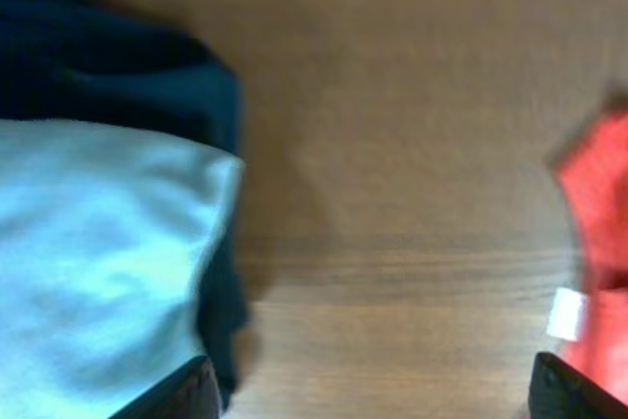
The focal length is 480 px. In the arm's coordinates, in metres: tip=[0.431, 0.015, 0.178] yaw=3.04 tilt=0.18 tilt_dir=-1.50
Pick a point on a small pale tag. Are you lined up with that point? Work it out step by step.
Small pale tag: pixel (568, 314)
Where the gripper would land: (387, 178)
Error right in the picture ≈ 0.116 m
Error up in the picture ≈ -0.087 m
Picture right, in the arm's axes = (cos(yaw), sin(yaw)) = (cos(3.04), sin(3.04)) = (-0.995, 0.101)
Picture up, in the arm's axes = (-sin(yaw), cos(yaw)) = (-0.101, -0.995)
Move = error right × picture right + error up × picture up = 0.116 × (-0.995, 0.101) + (-0.087) × (-0.101, -0.995) = (-0.107, 0.098) m
New position = tip + move = (0.431, 0.015) + (-0.107, 0.098) = (0.324, 0.113) m
Length of the move = √((-0.107)² + 0.098²) = 0.145 m
Lined up (within 0.02 m)? 0.145 ≥ 0.02, so no
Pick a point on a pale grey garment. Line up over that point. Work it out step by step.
Pale grey garment: pixel (67, 211)
Where the gripper would land: (387, 178)
Error right in the picture ≈ -0.127 m
Error up in the picture ≈ 0.005 m, ignoring height (the point only appears below the landing spot because of the viewpoint)
Picture right, in the arm's axes = (cos(yaw), sin(yaw)) = (cos(3.04), sin(3.04)) = (-0.995, 0.101)
Picture up, in the arm's axes = (-sin(yaw), cos(yaw)) = (-0.101, -0.995)
Move = error right × picture right + error up × picture up = -0.127 × (-0.995, 0.101) + 0.005 × (-0.101, -0.995) = (0.126, -0.018) m
New position = tip + move = (0.431, 0.015) + (0.126, -0.018) = (0.557, -0.003) m
Length of the move = √(0.126² + (-0.018)²) = 0.127 m
Lined up before the move (within 0.02 m)? 0.127 ≥ 0.02, so no
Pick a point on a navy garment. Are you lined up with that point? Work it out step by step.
Navy garment: pixel (19, 53)
Where the gripper would land: (387, 178)
Error right in the picture ≈ -0.182 m
Error up in the picture ≈ 0.068 m
Picture right, in the arm's axes = (cos(yaw), sin(yaw)) = (cos(3.04), sin(3.04)) = (-0.995, 0.101)
Picture up, in the arm's axes = (-sin(yaw), cos(yaw)) = (-0.101, -0.995)
Move = error right × picture right + error up × picture up = -0.182 × (-0.995, 0.101) + 0.068 × (-0.101, -0.995) = (0.174, -0.086) m
New position = tip + move = (0.431, 0.015) + (0.174, -0.086) = (0.605, -0.071) m
Length of the move = √(0.174² + (-0.086)²) = 0.194 m
Lined up (within 0.02 m)? 0.194 ≥ 0.02, so no
